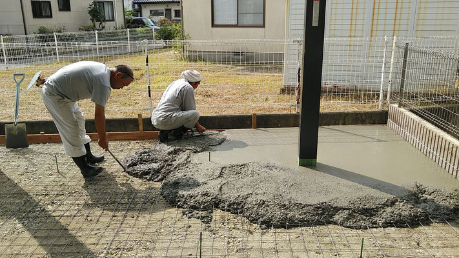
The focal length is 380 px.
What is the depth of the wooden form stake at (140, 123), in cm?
565.0
